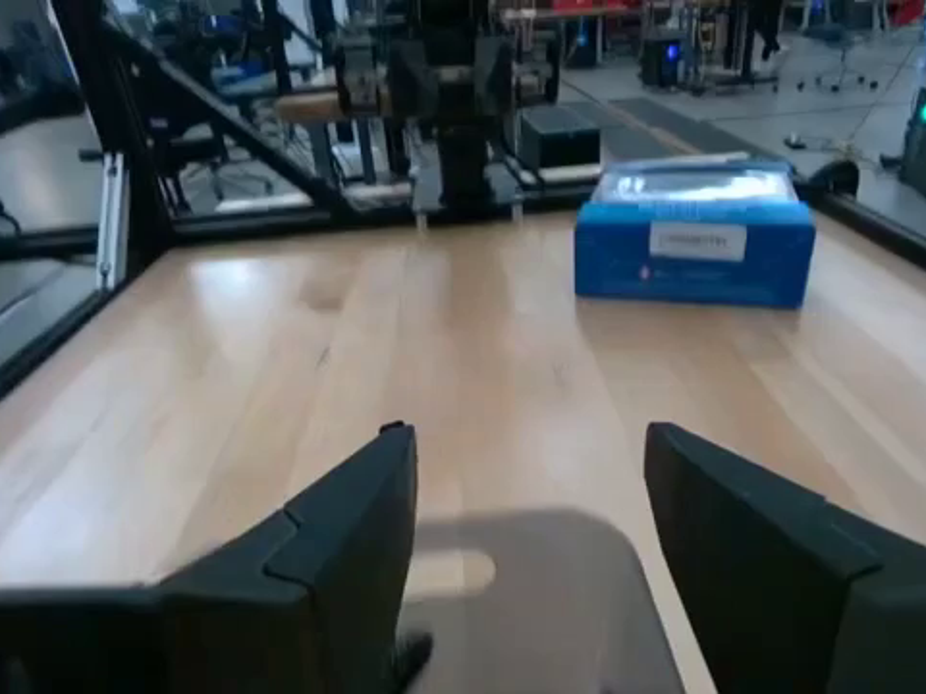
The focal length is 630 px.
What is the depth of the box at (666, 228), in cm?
44.2
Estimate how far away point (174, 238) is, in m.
0.678
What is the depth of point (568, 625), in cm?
24.9
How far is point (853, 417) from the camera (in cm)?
34.3
